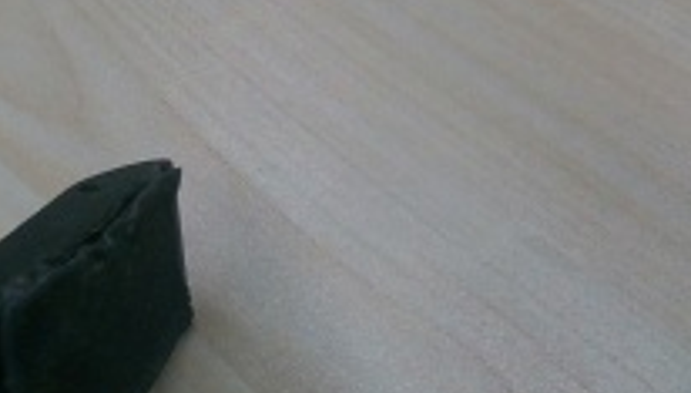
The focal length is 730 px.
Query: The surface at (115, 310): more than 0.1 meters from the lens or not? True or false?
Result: false
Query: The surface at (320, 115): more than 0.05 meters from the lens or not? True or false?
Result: true
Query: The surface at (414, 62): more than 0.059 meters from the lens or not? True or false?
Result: true
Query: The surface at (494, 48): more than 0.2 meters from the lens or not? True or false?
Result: false
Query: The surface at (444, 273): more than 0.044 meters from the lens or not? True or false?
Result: true
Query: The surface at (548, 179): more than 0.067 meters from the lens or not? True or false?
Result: true
